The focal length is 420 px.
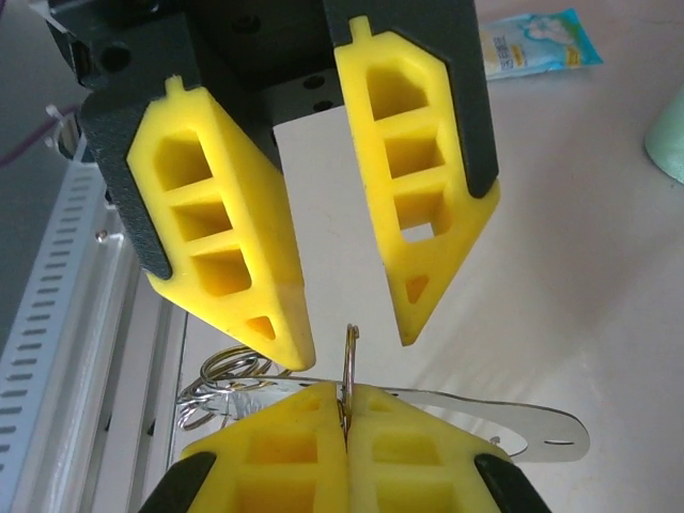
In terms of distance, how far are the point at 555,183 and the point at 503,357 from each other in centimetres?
15.2

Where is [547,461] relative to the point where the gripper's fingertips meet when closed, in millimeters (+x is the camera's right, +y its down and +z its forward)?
(116, 82, 141)

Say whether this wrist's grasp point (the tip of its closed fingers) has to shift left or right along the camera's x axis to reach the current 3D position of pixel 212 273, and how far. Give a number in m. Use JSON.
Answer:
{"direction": "left", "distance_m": 0.029}

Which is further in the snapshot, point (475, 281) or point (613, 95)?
point (613, 95)

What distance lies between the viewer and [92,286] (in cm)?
31.5

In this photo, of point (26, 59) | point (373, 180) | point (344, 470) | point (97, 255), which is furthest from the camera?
point (26, 59)

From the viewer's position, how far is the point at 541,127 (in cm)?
35.8

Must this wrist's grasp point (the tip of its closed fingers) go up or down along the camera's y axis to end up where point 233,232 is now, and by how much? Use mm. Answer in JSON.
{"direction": "up", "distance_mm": 39}

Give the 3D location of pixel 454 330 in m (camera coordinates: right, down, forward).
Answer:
(0.076, 0.049, 0.276)

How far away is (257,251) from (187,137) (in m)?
0.027

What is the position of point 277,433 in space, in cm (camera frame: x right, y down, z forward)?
(-1.1, 3.0, 7.1)

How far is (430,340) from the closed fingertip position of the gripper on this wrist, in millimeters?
191

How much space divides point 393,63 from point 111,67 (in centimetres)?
5.7

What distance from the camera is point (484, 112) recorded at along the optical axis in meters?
0.079

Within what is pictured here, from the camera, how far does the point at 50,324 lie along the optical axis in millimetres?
302

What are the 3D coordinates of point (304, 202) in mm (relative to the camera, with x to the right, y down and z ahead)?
(-29, -43, 339)

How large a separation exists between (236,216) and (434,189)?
0.040 metres

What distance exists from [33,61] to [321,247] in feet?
1.371

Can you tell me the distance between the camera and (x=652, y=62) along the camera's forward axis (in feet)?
1.269

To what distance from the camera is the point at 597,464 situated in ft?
0.761

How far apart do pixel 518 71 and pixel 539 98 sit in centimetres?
3.1

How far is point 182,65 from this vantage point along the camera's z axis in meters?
0.082

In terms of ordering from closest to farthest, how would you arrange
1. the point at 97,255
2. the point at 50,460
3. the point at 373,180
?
the point at 373,180 → the point at 50,460 → the point at 97,255

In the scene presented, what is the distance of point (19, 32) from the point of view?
496 millimetres

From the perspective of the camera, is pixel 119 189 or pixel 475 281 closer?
pixel 119 189

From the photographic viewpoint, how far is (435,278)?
0.085 meters
